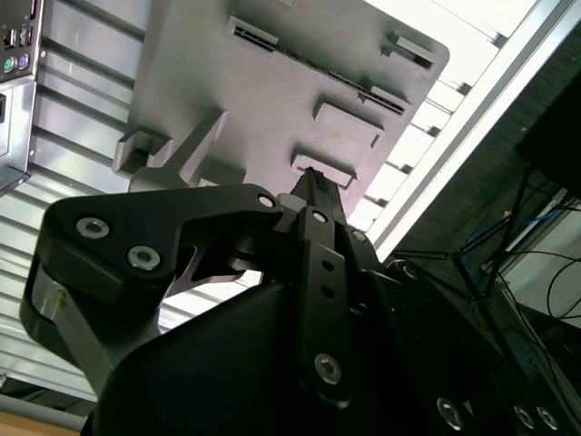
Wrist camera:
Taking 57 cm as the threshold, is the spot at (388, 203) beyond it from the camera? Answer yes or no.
No.
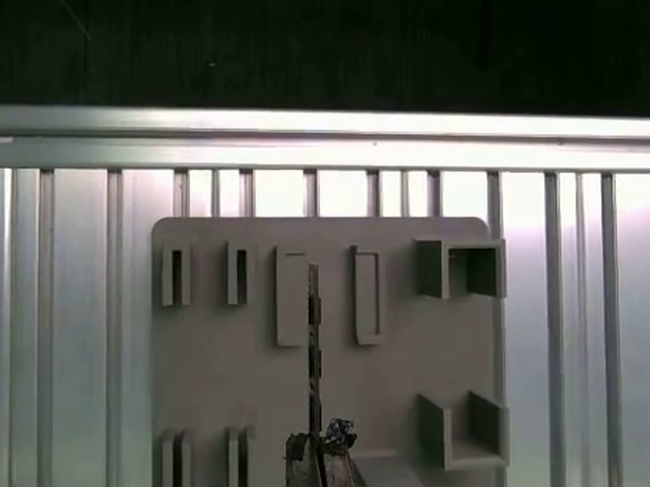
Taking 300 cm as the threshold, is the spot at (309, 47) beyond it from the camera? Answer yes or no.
No.
